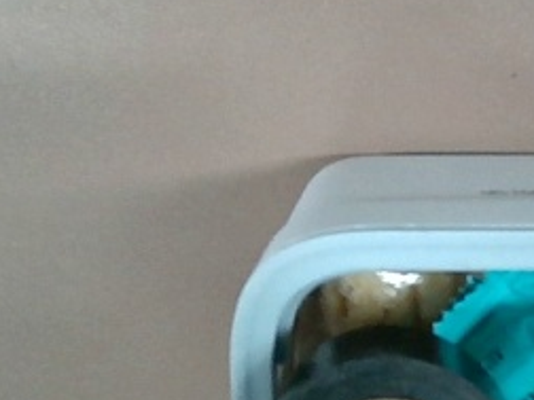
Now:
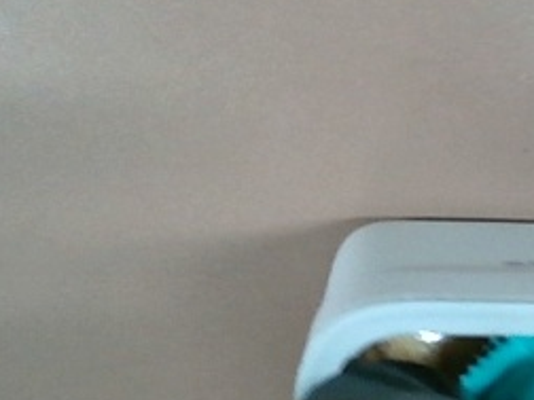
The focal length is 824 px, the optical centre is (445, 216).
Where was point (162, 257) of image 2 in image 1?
[117, 204]
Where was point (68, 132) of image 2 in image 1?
[5, 68]
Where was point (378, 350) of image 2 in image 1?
[339, 293]
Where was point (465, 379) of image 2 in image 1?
[439, 327]
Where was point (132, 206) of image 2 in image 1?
[81, 149]
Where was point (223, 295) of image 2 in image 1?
[186, 244]
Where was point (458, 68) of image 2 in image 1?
out of view
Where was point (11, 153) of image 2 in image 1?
out of view
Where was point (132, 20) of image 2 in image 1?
out of view
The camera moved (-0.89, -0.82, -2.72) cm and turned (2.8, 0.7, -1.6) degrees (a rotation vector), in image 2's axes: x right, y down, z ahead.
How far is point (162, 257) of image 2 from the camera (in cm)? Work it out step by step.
Same point in image 1: (117, 204)
Lens distortion: small
With the camera's turn undone = (117, 204) rotated by (-2.8, -0.7, 1.6) degrees = (105, 235)
Disparity in x = 105 - 162 = -57 px
Pixels from centre = 105 - 445 = -340 px
Depth = (focal length · move right - pixels from centre · move ahead) / disparity = (824 · (-0.89) - (-340) · (-2.72)) / (-57) = (-733.36 - 924.8) / (-57) = -1658.16 / (-57) = 29.1 cm
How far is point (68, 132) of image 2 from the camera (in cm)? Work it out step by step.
Same point in image 1: (5, 68)
Lens distortion: small
With the camera's turn undone = (5, 68) rotated by (-2.8, -0.7, 1.6) degrees = (-1, 96)
Disparity in x = -1 - 68 = -69 px
Pixels from centre = -1 - 445 = -446 px
Depth = (focal length · move right - pixels from centre · move ahead) / disparity = (824 · (-0.89) - (-446) · (-2.72)) / (-69) = (-733.36 - 1213.12) / (-69) = -1946.48 / (-69) = 28.2 cm
